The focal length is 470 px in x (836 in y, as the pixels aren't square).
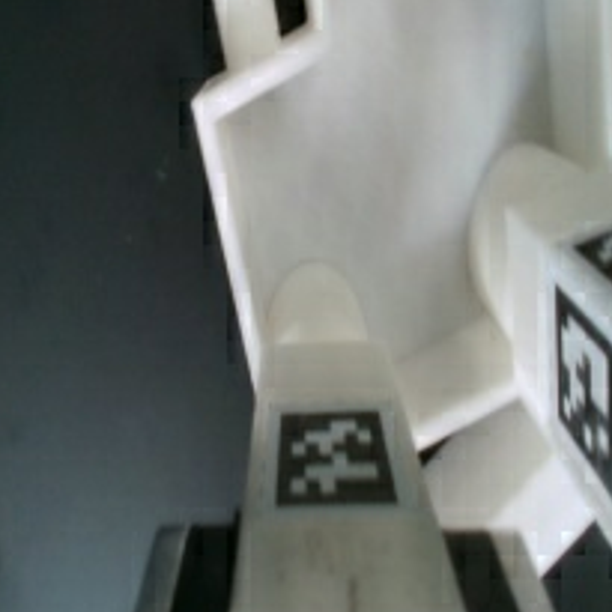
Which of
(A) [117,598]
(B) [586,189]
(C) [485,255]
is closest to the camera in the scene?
(B) [586,189]

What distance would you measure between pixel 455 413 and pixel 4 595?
0.155 meters

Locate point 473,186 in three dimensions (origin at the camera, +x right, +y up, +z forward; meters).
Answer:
(0.051, 0.020, 0.144)

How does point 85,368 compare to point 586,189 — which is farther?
point 85,368

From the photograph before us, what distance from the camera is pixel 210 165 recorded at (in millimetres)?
120

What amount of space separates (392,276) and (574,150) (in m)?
0.055

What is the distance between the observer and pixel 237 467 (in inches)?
6.24

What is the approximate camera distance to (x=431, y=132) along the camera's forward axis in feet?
0.458

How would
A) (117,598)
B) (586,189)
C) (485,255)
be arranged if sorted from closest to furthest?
(586,189) < (485,255) < (117,598)

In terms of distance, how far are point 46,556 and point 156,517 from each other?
38mm

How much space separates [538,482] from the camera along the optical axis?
0.442ft

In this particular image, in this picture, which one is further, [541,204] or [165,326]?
[165,326]

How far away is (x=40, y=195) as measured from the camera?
0.450 ft

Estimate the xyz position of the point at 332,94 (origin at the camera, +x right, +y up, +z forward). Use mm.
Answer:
(8, 34, 136)

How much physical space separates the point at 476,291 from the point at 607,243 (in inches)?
1.83

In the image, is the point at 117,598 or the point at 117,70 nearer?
the point at 117,70

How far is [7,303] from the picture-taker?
0.143 meters

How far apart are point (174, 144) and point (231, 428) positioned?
0.054m

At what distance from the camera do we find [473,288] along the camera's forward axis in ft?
0.493

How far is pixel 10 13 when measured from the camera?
12.8cm

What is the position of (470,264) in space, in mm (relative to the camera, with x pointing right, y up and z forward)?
(51, 7, 148)

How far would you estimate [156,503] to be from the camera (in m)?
0.159
